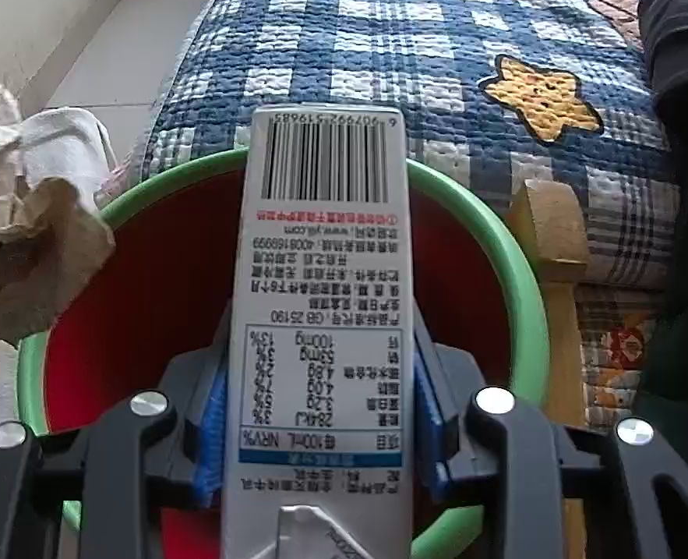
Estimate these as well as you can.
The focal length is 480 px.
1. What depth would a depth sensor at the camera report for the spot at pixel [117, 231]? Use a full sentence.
The camera sees the spot at pixel [117, 231] at a depth of 0.253 meters.
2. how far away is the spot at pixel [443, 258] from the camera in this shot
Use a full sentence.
In camera coordinates, the spot at pixel [443, 258] has a depth of 0.255 meters.
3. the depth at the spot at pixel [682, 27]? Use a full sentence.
In this image, the depth of the spot at pixel [682, 27] is roughly 0.255 meters.
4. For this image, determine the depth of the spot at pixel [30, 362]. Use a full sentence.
As far as I can tell, the spot at pixel [30, 362] is 0.201 meters from the camera.
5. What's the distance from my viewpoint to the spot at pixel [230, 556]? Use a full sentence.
Measured from the camera, the spot at pixel [230, 556] is 0.083 meters away.
